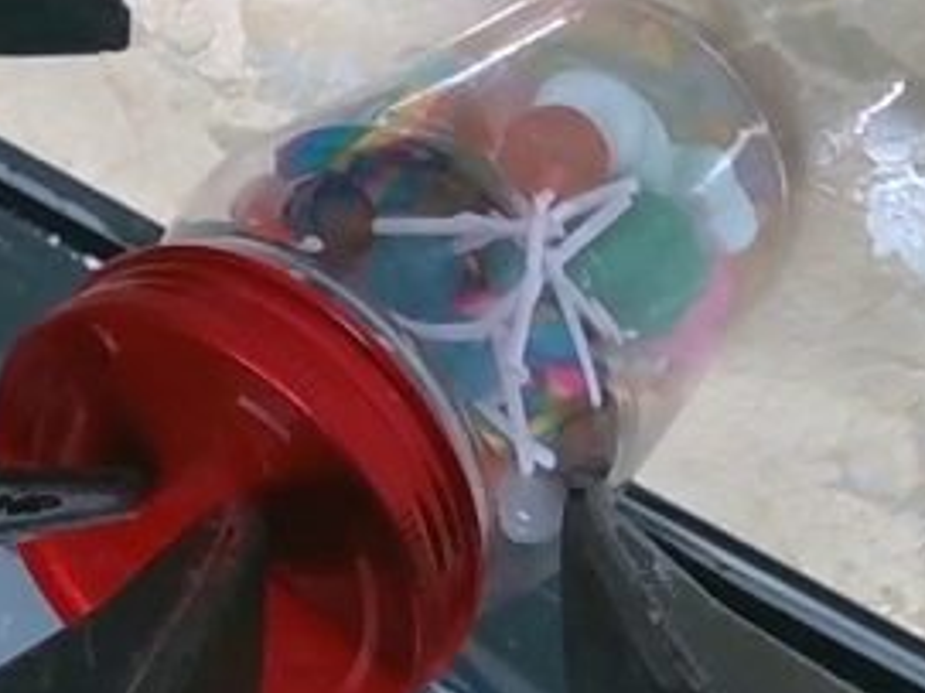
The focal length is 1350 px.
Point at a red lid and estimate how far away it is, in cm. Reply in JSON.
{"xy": [199, 366], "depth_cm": 14.5}
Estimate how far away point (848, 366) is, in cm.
25.2
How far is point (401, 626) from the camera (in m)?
0.147
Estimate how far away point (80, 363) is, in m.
0.154
